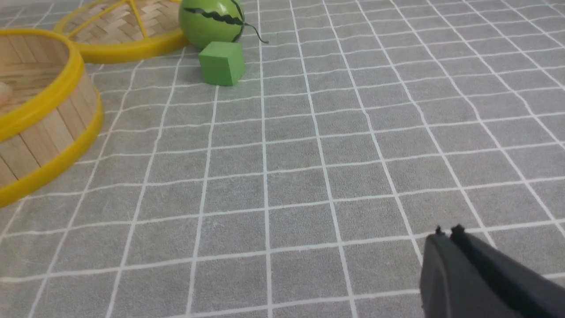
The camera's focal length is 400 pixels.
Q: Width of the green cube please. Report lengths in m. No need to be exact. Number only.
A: 0.05
